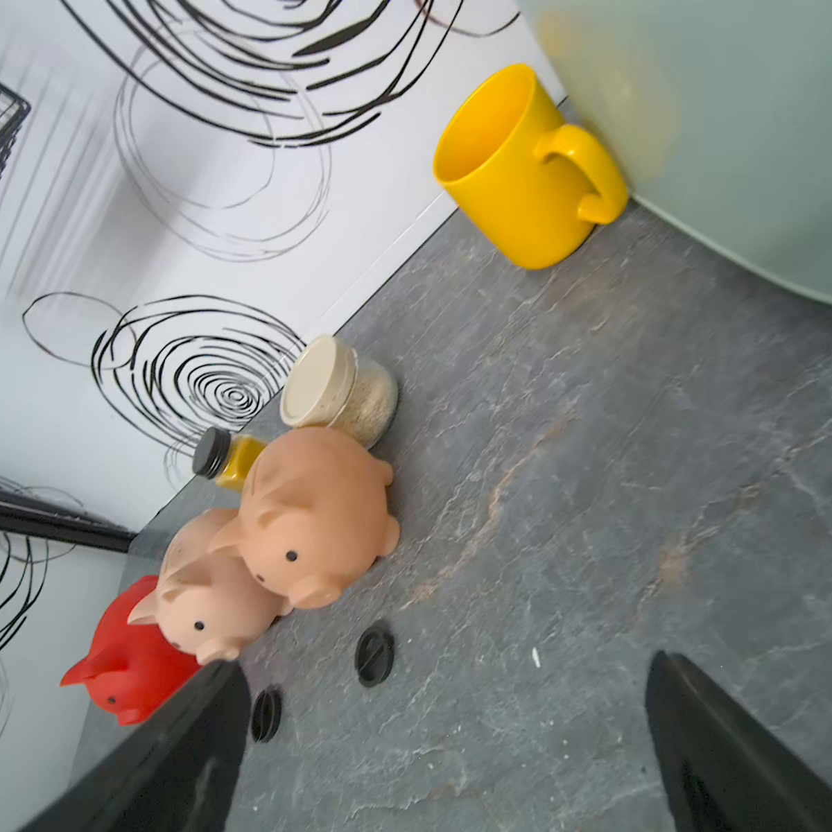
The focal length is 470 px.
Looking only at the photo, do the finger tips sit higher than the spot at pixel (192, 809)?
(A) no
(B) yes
(B) yes
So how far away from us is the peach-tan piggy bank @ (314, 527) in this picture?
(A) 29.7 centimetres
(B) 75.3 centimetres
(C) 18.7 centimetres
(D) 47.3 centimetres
(A) 29.7 centimetres
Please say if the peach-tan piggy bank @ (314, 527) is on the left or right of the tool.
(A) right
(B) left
(B) left
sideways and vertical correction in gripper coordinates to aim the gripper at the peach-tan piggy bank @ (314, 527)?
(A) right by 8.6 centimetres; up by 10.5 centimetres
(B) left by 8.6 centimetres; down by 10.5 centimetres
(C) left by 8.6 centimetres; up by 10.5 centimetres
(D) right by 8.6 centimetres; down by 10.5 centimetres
(B) left by 8.6 centimetres; down by 10.5 centimetres
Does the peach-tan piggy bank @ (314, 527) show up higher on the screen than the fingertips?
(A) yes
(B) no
(A) yes
